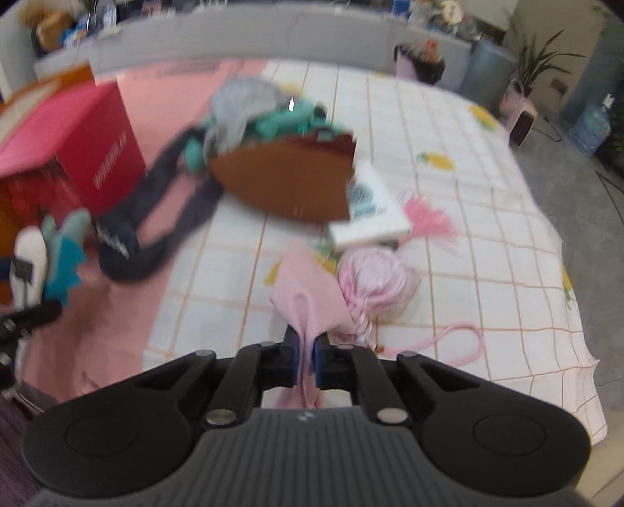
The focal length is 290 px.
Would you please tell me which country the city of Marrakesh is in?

Morocco.

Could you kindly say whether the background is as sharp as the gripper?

No, it's somewhat blurrier.

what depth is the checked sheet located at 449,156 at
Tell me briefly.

About 12.8in.

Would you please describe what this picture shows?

A black gripper is holding a piece of pink fabric over a table with a checked cloth, where pink yarn, a brown leaf-shaped item, a dark strap, a red box and other items are lying, with a plant and a large water bottle in the background.

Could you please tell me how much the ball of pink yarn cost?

I'm sorry, but the photo doesn't show what the yarn cost.

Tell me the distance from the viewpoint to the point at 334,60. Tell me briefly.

About 52.2in from the camera.

